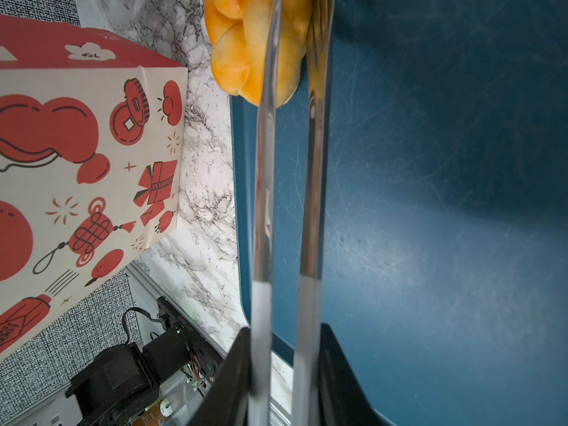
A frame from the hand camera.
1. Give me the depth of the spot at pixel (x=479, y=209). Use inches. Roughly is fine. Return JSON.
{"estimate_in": 4}
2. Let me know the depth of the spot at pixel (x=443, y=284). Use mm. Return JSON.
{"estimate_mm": 132}
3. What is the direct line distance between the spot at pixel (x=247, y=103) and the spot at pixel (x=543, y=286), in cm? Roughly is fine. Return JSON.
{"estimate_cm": 20}
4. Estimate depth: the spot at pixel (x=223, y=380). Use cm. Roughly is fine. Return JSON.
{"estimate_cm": 7}
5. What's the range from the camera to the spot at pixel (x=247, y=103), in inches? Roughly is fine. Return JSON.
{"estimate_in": 8}
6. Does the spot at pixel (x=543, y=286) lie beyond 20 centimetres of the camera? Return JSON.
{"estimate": false}
